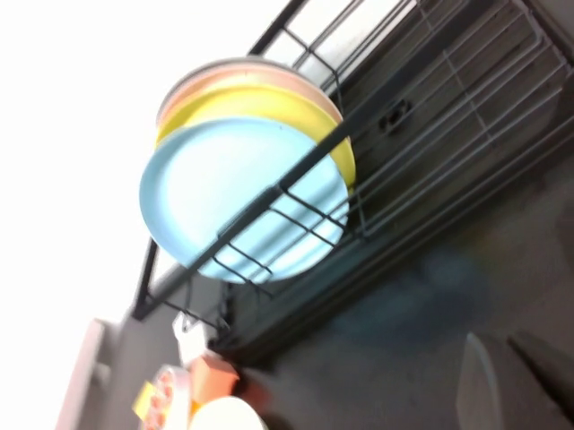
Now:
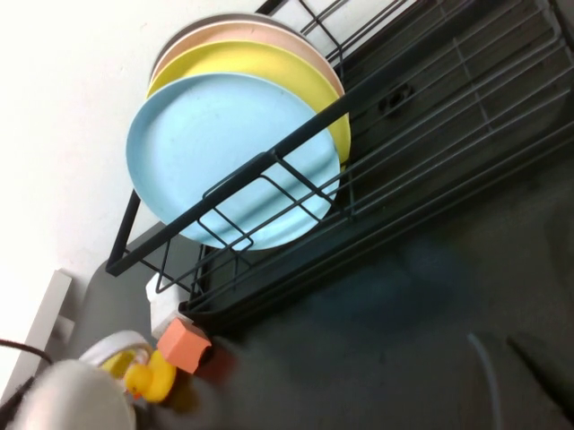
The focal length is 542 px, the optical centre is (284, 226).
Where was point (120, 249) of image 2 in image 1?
[142, 294]
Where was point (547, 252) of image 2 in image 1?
[560, 252]
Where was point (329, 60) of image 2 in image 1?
[325, 88]
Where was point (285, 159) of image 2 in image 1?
[290, 190]
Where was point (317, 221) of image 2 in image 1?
[331, 245]
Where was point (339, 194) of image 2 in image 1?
[350, 217]
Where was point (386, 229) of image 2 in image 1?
[399, 246]
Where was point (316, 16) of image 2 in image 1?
[308, 47]
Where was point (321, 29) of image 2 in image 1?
[314, 58]
